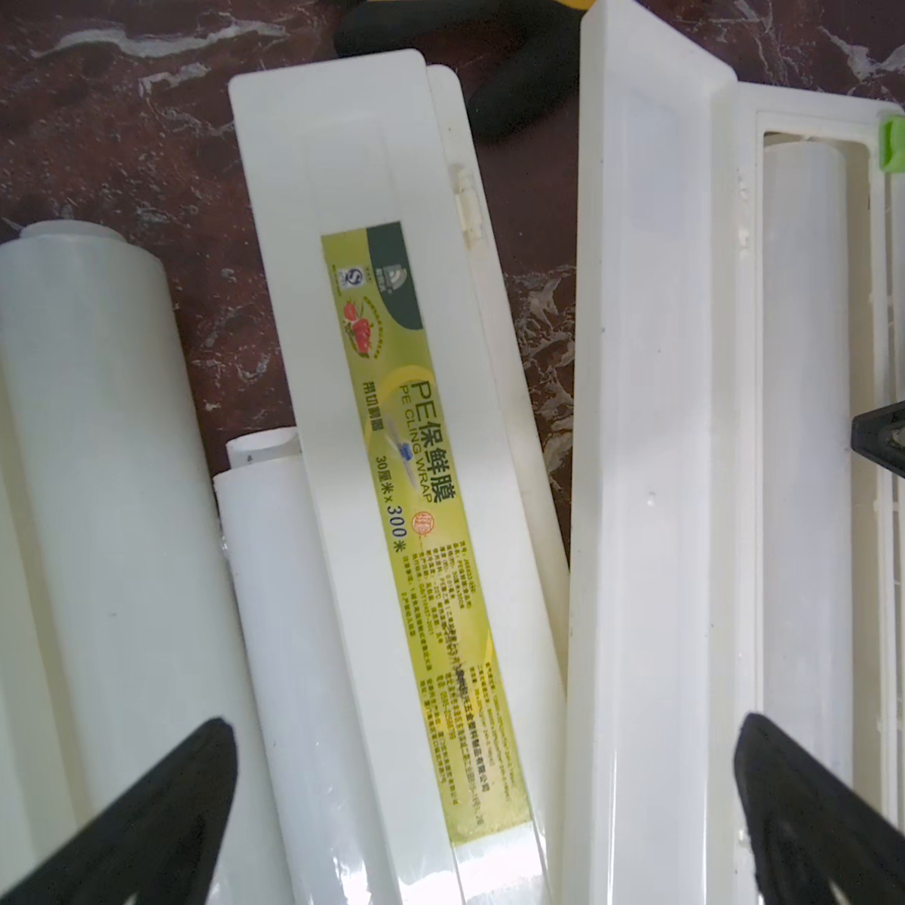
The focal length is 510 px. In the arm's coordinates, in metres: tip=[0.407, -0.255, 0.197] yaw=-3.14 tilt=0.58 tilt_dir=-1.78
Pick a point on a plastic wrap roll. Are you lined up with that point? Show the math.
Plastic wrap roll: pixel (803, 469)
Going straight down, the gripper lands at: (449, 625)
Gap right in the image ≈ 0.159 m
Gap up in the image ≈ 0.056 m
Image right, in the arm's axes = (cos(yaw), sin(yaw)) = (cos(-3.14), sin(-3.14)) = (-1.000, -0.002)
Image up, in the arm's axes = (-sin(yaw), cos(yaw)) = (0.002, -1.000)
Move = gap right × image right + gap up × image up = 0.159 × (-1.000, -0.002) + 0.056 × (0.002, -1.000) = (-0.159, -0.056) m
Target = tip + move = (0.407, -0.255) + (-0.159, -0.056) = (0.248, -0.311) m
Length of the move = √((-0.159)² + (-0.056)²) = 0.169 m
Lined up (within 0.02 m)? 0.169 ≥ 0.02, so no
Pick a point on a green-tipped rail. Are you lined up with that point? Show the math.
Green-tipped rail: pixel (897, 145)
Going straight down, the gripper lands at: (449, 625)
Gap right in the image ≈ 0.197 m
Gap up in the image ≈ 0.190 m
Image right, in the arm's axes = (cos(yaw), sin(yaw)) = (cos(-3.14), sin(-3.14)) = (-1.000, -0.002)
Image up, in the arm's axes = (-sin(yaw), cos(yaw)) = (0.002, -1.000)
Move = gap right × image right + gap up × image up = 0.197 × (-1.000, -0.002) + 0.190 × (0.002, -1.000) = (-0.197, -0.190) m
Target = tip + move = (0.407, -0.255) + (-0.197, -0.190) = (0.210, -0.445) m
Length of the move = √((-0.197)² + (-0.190)²) = 0.274 m
Lined up (within 0.02 m)? 0.274 ≥ 0.02, so no
